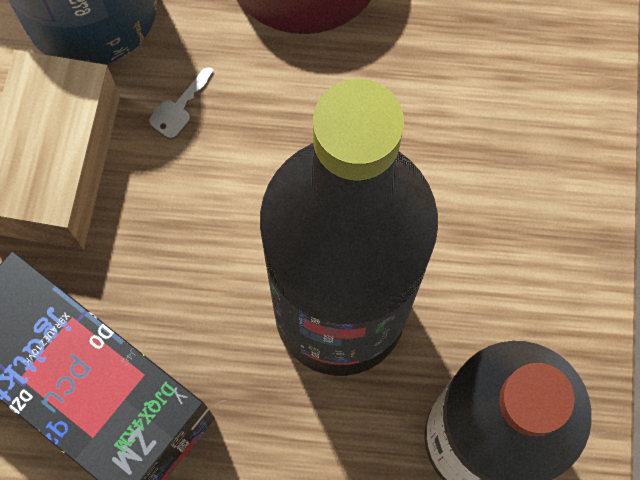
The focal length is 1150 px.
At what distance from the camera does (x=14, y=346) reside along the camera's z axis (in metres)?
0.59

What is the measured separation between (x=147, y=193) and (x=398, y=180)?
27.6 cm

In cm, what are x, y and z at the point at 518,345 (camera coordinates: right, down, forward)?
(9.3, 5.0, 54.3)

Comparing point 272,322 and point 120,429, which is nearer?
point 120,429

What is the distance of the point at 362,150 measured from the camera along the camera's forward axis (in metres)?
0.38

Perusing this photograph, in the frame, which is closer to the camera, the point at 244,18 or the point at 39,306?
the point at 39,306

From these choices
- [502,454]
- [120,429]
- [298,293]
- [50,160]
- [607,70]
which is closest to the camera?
[298,293]

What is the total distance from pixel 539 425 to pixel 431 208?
0.10 meters

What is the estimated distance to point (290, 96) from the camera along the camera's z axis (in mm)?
705

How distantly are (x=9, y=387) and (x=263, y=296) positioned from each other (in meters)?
0.16

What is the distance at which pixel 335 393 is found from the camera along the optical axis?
0.66 metres

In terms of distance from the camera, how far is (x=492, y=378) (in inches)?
20.53

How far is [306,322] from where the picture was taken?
534 millimetres

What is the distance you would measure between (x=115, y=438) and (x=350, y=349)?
0.416ft

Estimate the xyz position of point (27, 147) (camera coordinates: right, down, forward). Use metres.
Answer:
(-0.164, -0.052, 0.646)

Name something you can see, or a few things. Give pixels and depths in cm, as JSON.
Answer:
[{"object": "key", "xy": [176, 110], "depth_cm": 69.9}, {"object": "block", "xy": [53, 146], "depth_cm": 64.6}]

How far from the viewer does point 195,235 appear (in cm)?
68.1

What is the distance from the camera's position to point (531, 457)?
1.694 feet
